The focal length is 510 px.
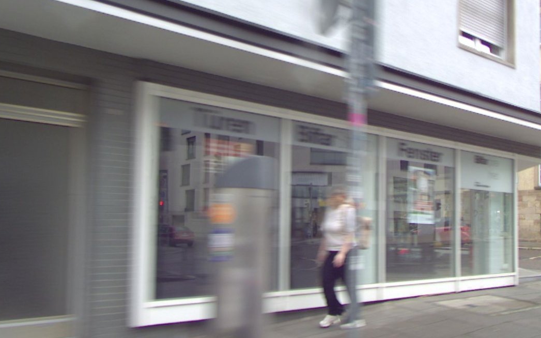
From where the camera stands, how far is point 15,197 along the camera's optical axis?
195 inches

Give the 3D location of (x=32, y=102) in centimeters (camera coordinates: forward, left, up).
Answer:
(507, 228, 61)

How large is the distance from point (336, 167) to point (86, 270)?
5.24m

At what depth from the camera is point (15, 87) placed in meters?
5.01

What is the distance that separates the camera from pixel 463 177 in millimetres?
8474

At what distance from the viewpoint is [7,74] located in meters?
5.02

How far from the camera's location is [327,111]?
6.89 m

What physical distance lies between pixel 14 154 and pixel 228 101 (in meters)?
2.25

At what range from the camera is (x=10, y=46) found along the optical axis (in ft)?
15.7

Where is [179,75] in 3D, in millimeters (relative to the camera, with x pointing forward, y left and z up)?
(5674, 979, 967)

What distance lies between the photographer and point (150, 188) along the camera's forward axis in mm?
5309

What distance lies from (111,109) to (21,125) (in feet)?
2.72

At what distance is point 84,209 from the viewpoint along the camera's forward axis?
17.4ft

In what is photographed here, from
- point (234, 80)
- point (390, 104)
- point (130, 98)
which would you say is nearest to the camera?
point (130, 98)

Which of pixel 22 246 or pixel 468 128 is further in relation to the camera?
pixel 468 128

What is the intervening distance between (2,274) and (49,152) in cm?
118

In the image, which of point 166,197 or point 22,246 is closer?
point 22,246

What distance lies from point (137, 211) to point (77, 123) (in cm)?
105

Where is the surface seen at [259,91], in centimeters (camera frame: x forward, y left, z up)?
(625, 12, 89)

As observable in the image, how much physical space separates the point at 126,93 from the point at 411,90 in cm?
355

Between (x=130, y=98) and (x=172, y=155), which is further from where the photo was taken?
(x=172, y=155)

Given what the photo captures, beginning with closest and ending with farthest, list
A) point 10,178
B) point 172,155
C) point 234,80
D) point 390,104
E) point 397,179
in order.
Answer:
point 10,178, point 234,80, point 390,104, point 172,155, point 397,179

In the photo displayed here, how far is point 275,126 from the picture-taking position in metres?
6.35
